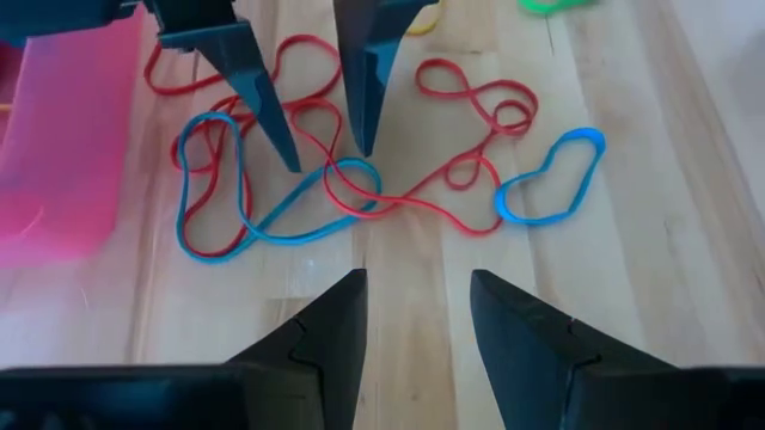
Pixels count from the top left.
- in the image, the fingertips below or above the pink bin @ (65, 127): below
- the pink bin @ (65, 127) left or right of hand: left
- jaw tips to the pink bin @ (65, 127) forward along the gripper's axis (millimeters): 68
